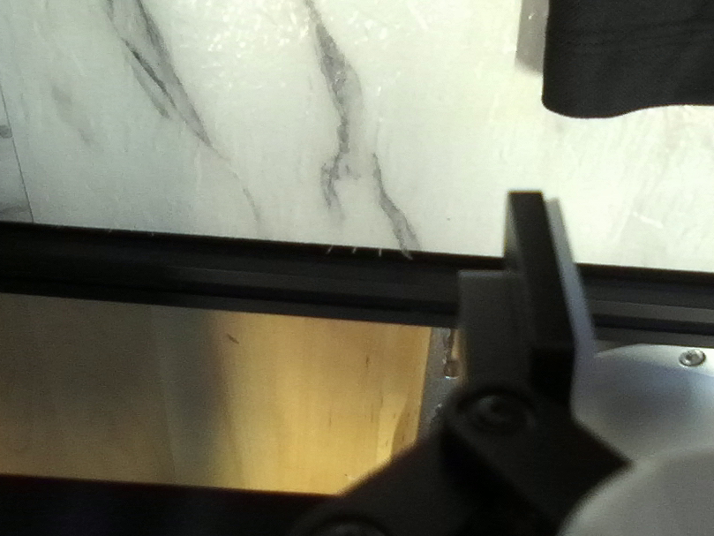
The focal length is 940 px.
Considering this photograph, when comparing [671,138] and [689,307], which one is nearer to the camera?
[671,138]

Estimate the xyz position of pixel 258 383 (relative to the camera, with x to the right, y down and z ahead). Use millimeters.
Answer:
(-39, 46, 394)

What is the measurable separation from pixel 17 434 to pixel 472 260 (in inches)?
8.73

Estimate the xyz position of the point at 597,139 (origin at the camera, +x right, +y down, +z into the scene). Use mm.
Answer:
(73, -39, 290)

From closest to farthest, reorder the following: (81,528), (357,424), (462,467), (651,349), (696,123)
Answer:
1. (462,467)
2. (696,123)
3. (651,349)
4. (357,424)
5. (81,528)

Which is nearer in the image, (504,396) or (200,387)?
(504,396)

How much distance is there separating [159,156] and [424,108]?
0.085 m

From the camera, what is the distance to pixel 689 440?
1.076 ft

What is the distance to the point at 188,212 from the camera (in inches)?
12.65

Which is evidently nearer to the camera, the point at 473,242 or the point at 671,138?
the point at 671,138

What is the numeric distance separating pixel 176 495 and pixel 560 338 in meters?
0.628

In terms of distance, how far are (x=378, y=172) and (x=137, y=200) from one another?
0.260 ft

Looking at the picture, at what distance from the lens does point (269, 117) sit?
0.962ft

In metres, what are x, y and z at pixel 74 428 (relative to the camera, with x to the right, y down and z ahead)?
(-0.119, 0.068, 0.422)

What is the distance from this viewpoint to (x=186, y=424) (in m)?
0.416

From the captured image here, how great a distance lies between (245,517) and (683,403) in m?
0.421

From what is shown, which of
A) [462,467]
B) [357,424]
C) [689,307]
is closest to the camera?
[462,467]

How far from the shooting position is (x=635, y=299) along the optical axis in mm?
329

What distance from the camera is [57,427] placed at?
1.386 feet

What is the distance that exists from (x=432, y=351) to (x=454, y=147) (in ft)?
0.320

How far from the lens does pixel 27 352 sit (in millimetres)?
390

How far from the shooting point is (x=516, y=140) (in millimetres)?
292

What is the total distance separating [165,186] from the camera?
31.5 centimetres
